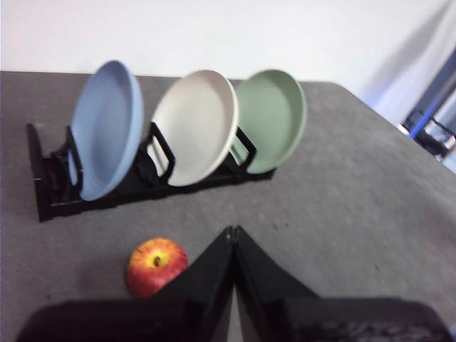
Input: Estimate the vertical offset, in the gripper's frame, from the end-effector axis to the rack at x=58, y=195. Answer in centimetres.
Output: 12.4 centimetres down
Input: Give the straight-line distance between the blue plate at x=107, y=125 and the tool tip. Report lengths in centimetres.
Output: approximately 43.1 centimetres
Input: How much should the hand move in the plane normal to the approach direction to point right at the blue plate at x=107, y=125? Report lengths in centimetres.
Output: 19.3 centimetres left; 3.6 centimetres down
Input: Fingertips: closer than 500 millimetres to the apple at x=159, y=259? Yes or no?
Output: yes
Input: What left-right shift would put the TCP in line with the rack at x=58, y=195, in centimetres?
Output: 25.1 centimetres left
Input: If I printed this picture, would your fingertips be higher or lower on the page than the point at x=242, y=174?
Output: lower
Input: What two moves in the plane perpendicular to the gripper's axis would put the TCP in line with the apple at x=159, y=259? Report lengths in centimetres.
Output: 8.8 centimetres left; 15.8 centimetres down
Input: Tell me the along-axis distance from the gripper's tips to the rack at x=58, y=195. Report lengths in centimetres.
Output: approximately 31.7 centimetres
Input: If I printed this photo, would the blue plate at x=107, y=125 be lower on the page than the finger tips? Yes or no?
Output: no
